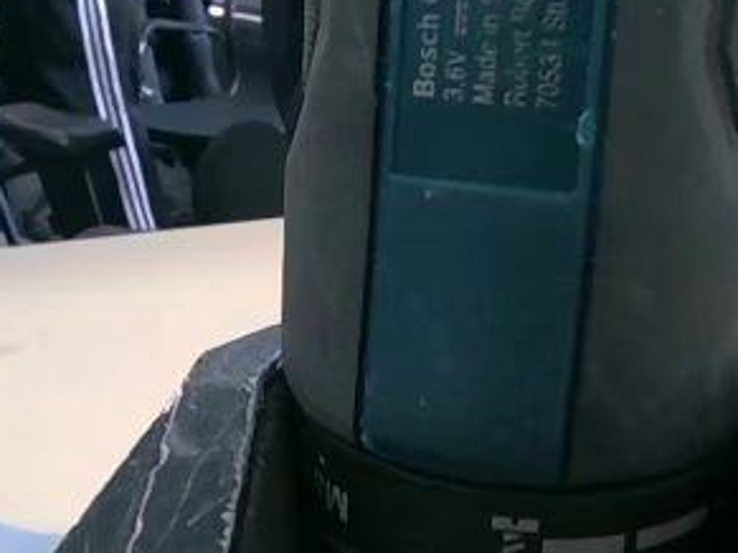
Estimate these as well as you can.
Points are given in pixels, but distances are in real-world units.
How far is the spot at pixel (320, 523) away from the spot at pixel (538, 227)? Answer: About 3.0 cm
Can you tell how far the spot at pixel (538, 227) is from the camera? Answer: About 6.3 cm
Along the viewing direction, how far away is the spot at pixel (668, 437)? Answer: About 6.9 cm
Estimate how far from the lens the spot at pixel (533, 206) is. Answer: About 6.3 cm
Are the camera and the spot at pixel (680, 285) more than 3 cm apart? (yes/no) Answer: Yes
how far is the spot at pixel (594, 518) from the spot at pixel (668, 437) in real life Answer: About 0.8 cm
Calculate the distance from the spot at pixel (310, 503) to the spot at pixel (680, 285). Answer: About 3.3 cm
